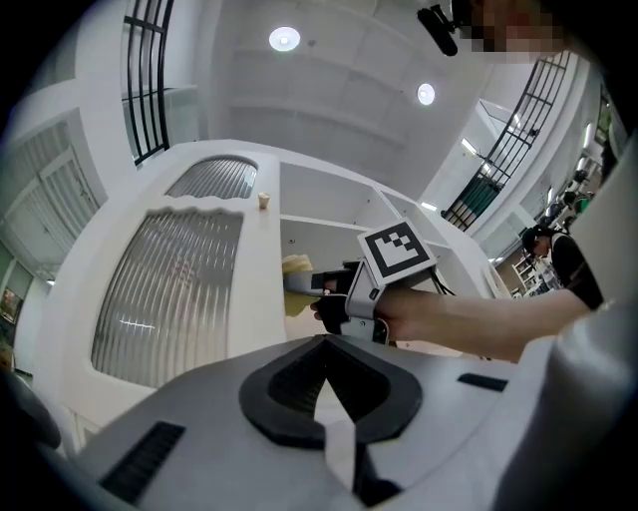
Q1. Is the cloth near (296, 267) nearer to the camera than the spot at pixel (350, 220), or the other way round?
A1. The cloth near (296, 267) is closer to the camera.

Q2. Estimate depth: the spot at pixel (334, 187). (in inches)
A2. Approximately 22.0 in.

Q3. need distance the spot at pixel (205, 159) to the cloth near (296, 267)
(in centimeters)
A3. About 41.9 cm apart.

